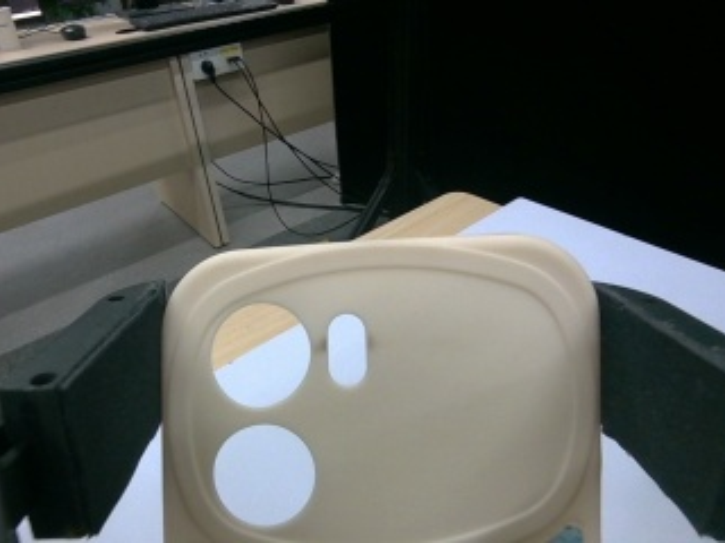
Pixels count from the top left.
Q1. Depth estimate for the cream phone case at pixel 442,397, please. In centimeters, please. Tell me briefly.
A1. The distance from the camera to the cream phone case at pixel 442,397 is 8.9 cm.

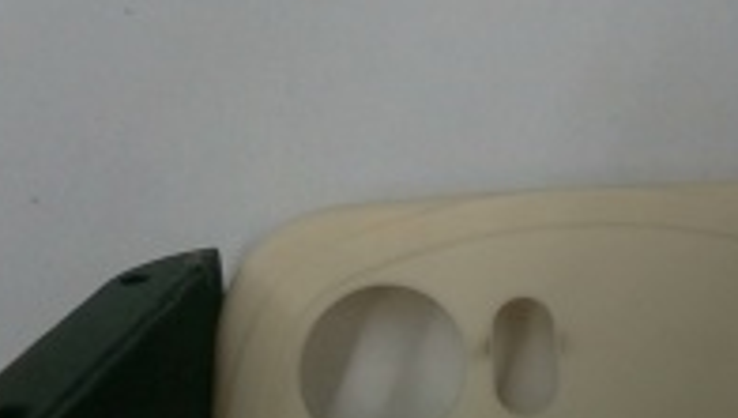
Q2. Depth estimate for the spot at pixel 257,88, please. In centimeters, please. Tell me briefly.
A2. The distance from the camera to the spot at pixel 257,88 is 11.7 cm.

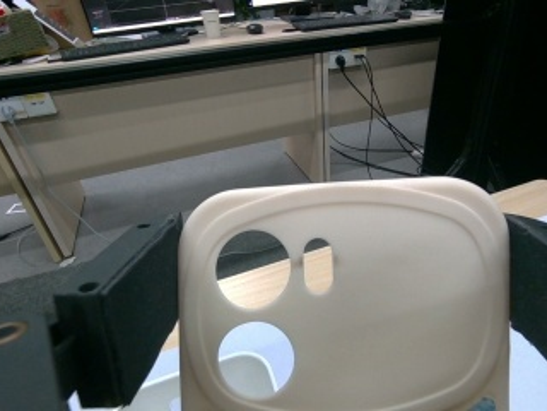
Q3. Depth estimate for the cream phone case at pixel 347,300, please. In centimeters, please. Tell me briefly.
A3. The distance from the camera to the cream phone case at pixel 347,300 is 8.8 cm.

